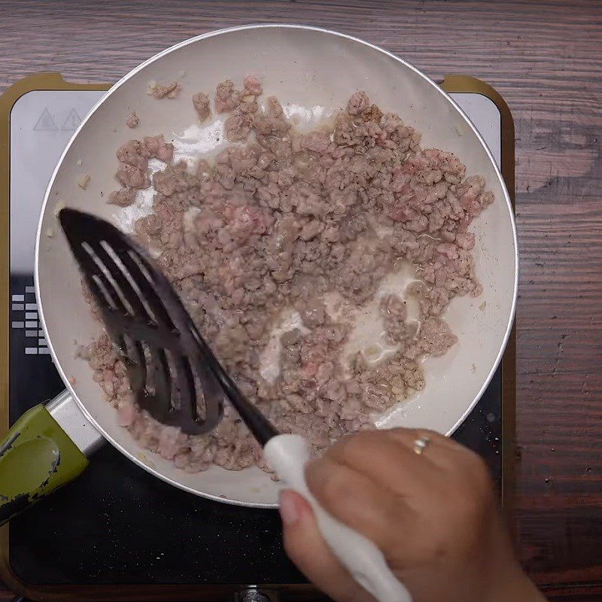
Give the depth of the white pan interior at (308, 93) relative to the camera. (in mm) approx. 553 millimeters
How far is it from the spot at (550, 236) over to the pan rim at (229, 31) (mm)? approx. 234 millimeters
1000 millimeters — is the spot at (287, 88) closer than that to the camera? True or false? true
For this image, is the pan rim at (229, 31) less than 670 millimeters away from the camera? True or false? true
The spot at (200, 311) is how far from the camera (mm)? approx. 537 millimeters
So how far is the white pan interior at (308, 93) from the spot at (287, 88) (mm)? approx. 13 millimeters
